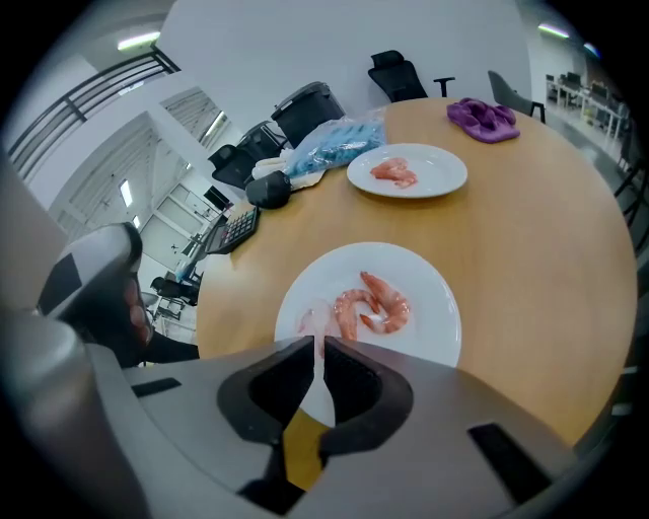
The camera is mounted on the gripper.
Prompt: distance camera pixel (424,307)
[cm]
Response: I'd say 9.6 cm.

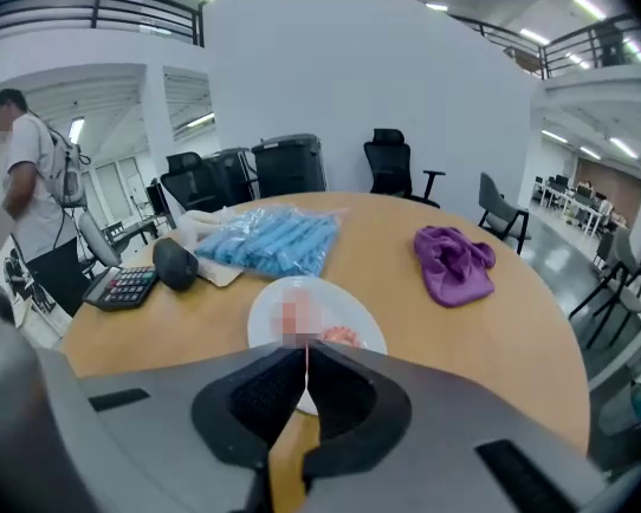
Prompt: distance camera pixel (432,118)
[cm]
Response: I'd say 140.1 cm.

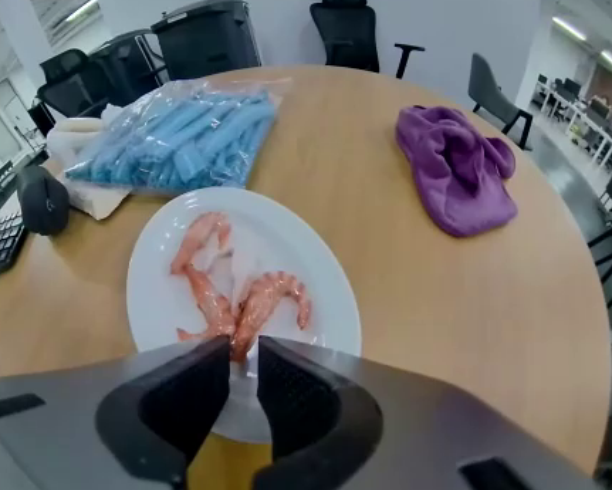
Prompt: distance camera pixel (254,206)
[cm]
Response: I'd say 15.1 cm.

